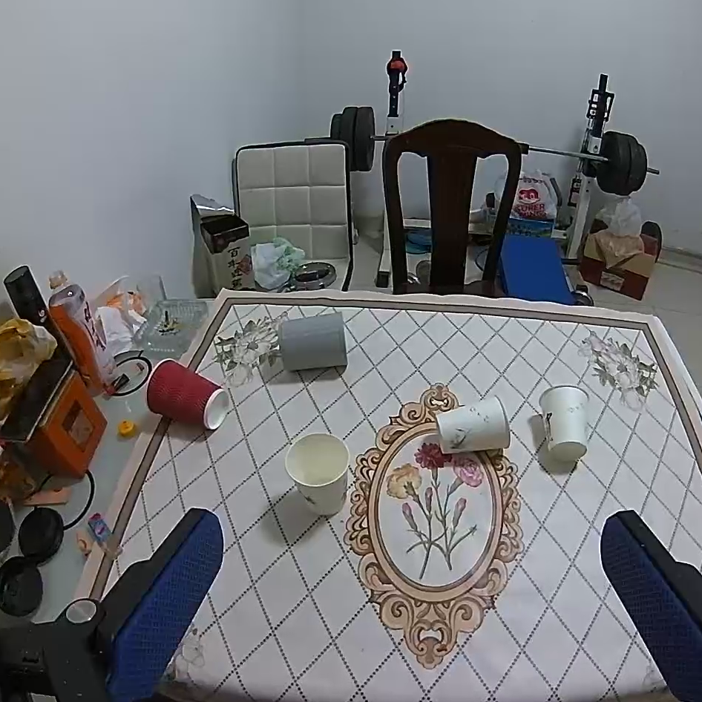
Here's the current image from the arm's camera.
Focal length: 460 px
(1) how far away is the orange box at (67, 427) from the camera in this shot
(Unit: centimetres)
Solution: Somewhere near 53.4 cm.
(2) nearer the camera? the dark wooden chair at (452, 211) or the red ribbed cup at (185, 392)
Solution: The red ribbed cup is closer.
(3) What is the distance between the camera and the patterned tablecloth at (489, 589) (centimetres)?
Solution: About 48.6 cm.
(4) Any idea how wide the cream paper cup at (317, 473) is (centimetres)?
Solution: I'd say 7.0 cm.
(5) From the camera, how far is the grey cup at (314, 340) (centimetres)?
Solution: That's 68.8 cm.
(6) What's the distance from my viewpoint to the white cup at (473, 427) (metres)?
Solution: About 0.589 m.
